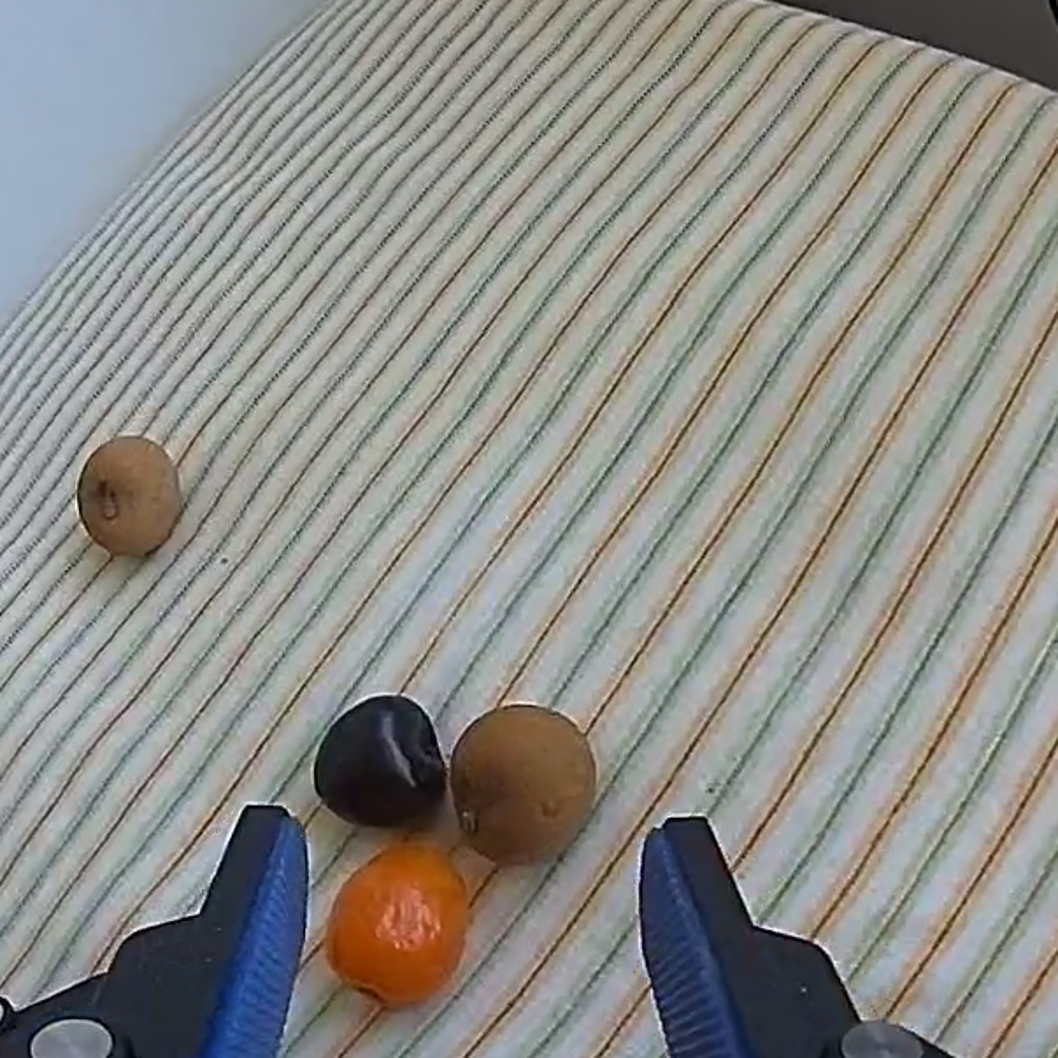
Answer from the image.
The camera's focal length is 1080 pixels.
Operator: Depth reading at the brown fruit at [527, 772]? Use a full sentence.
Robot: From the look of it, the brown fruit at [527, 772] is 0.173 m from the camera.
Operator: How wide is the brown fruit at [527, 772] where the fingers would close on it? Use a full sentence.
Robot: The real-world width of the brown fruit at [527, 772] is close to 0.024 m.
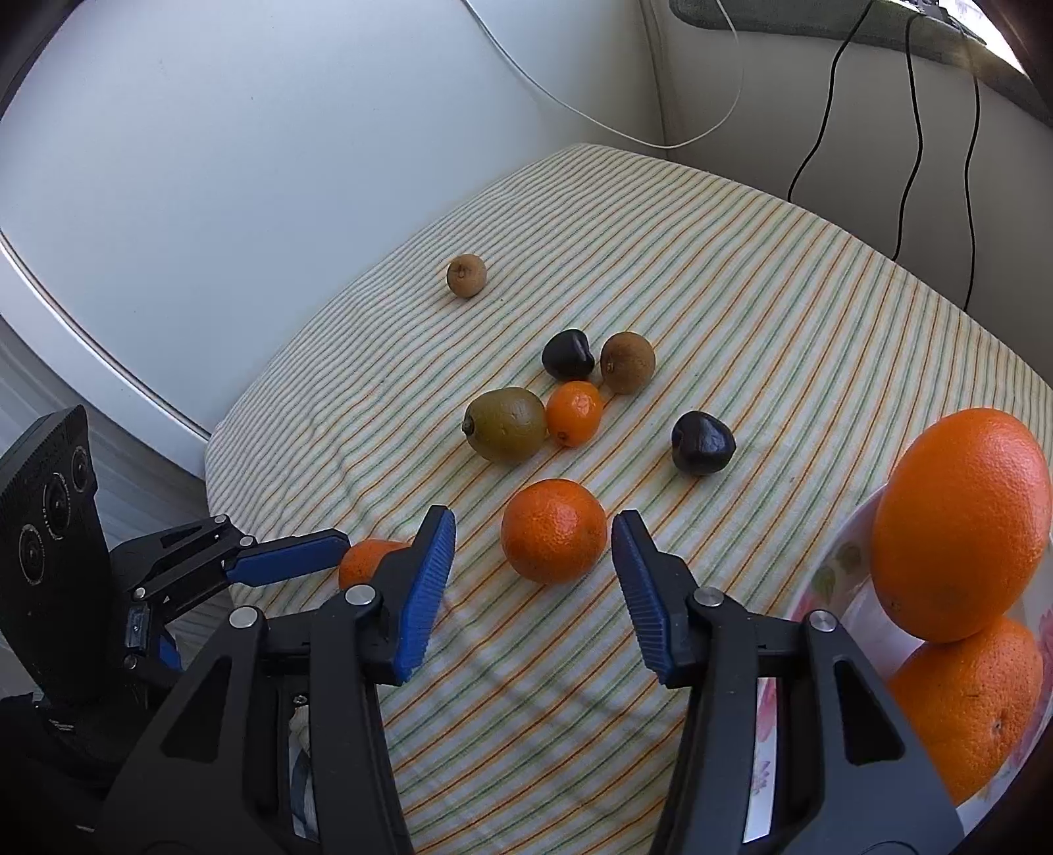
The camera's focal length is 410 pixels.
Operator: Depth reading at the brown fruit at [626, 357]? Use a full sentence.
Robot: From the look of it, the brown fruit at [626, 357] is 0.170 m from the camera.
